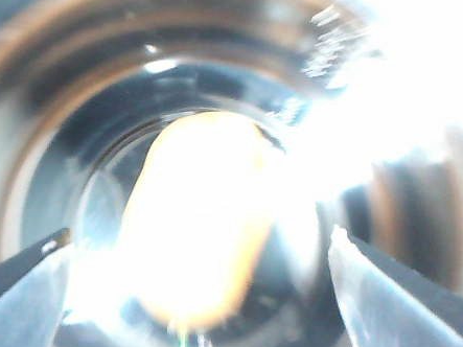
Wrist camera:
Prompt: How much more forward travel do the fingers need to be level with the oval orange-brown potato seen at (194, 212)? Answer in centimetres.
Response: 5.2 cm.

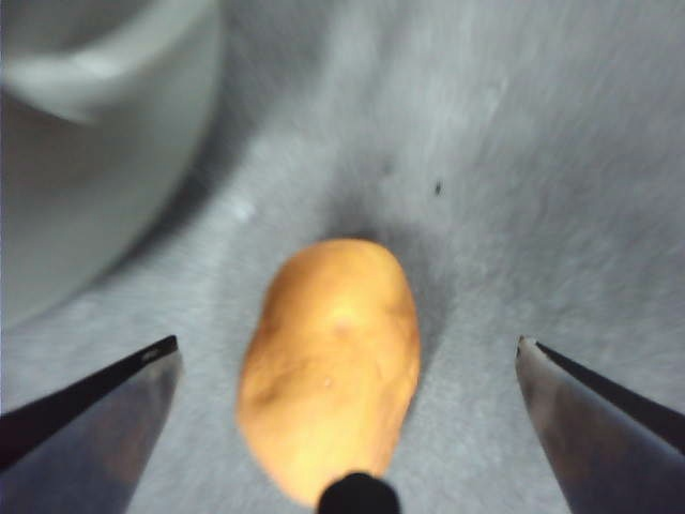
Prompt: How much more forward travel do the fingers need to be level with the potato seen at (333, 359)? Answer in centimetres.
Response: 0.7 cm.

